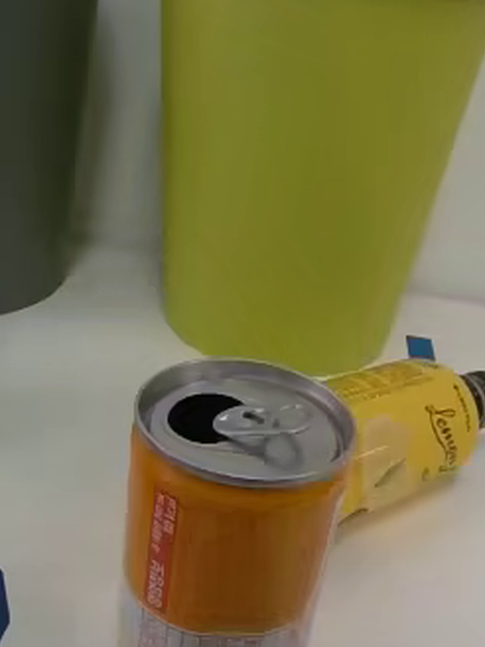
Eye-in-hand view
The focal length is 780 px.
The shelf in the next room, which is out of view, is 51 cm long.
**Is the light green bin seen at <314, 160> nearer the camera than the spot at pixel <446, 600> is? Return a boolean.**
False

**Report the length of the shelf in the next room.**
The shelf in the next room is 51 cm long.

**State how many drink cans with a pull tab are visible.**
One can

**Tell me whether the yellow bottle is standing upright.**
No, the yellow bottle is lying on its side.

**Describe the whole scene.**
An opened orange drink can stands on a white surface, with a yellow bottle lying on its side behind it. A large yellow-green bin stands further back, and part of a dark gray bin is visible at the left.

